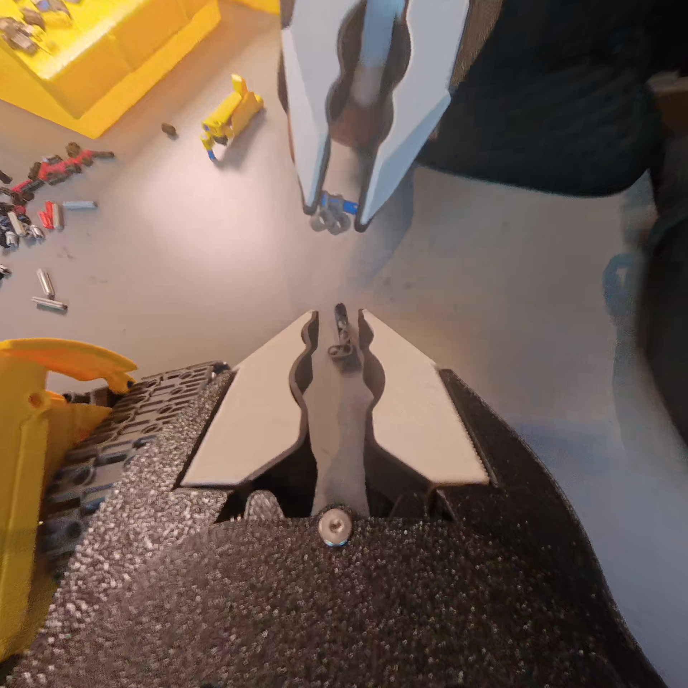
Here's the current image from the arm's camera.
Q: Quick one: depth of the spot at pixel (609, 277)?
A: 0.19 metres.
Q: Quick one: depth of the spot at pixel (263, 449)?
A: 0.07 metres.
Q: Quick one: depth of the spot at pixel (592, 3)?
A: 0.20 metres.
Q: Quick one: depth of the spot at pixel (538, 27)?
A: 0.22 metres.
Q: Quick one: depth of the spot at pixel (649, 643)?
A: 0.13 metres.
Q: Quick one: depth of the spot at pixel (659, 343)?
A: 0.17 metres.
